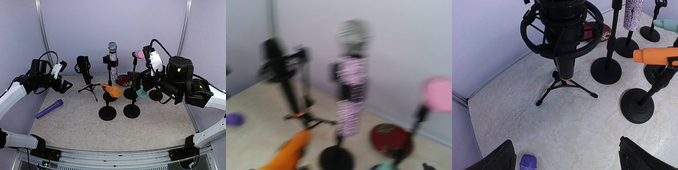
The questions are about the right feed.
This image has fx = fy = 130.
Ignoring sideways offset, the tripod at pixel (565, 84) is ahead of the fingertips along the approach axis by 288 mm.
